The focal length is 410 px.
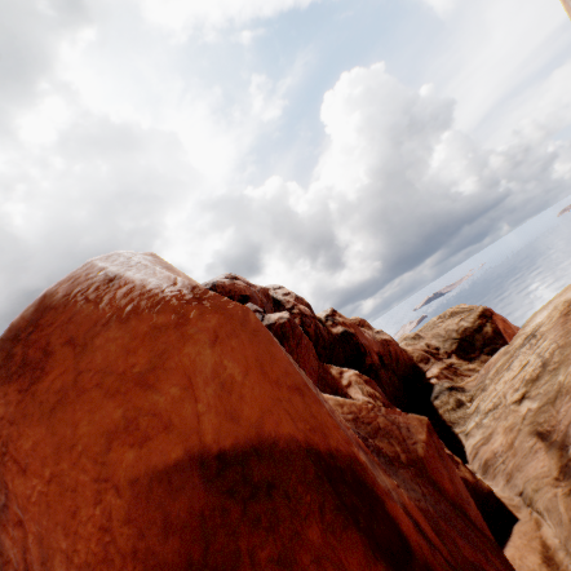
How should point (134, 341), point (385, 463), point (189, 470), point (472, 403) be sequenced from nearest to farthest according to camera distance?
point (189, 470), point (134, 341), point (385, 463), point (472, 403)

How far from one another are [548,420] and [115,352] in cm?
1289

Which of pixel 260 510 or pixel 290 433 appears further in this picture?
pixel 290 433

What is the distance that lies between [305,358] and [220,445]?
10.1m

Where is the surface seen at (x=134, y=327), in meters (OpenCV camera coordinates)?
(-0.78, 0.22, 2.20)

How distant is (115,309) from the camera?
7.77ft

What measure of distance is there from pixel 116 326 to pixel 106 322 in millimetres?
94

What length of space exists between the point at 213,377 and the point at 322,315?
20.8 metres

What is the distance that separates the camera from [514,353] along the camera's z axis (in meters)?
16.3

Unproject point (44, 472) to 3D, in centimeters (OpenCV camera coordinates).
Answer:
(-110, 86, 195)

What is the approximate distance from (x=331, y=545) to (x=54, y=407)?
4.71 ft

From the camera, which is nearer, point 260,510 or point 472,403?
point 260,510

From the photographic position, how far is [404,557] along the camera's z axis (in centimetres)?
151

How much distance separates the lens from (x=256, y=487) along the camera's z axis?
1.57 metres

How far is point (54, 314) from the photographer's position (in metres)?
2.52

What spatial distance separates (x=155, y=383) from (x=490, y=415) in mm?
15837

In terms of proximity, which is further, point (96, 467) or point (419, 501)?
point (419, 501)

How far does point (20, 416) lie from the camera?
216 centimetres

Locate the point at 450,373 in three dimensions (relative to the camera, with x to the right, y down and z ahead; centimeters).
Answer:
(914, 493, 2225)

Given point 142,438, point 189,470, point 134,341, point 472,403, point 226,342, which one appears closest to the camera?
point 189,470

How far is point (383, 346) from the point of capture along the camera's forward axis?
77.1ft

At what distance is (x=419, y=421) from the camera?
9.92 feet

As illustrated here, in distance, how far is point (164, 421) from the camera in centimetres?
174
